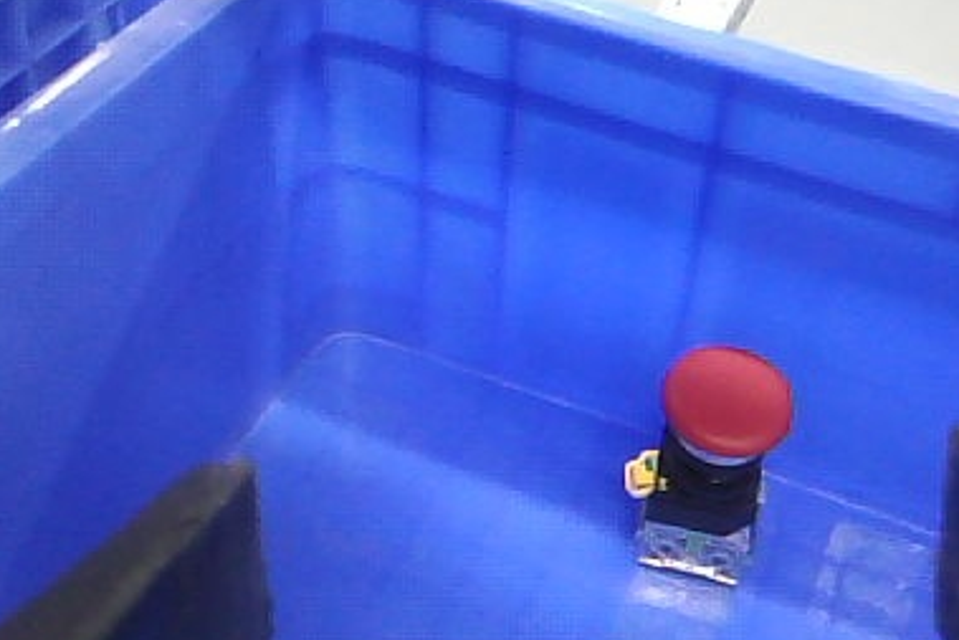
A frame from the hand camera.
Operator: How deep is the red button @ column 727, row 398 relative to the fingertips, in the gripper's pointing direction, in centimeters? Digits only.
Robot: 20.6
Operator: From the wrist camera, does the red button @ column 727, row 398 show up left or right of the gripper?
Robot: right
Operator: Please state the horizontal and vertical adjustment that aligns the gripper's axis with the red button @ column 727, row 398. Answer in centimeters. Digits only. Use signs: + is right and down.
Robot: 4.0, 10.3
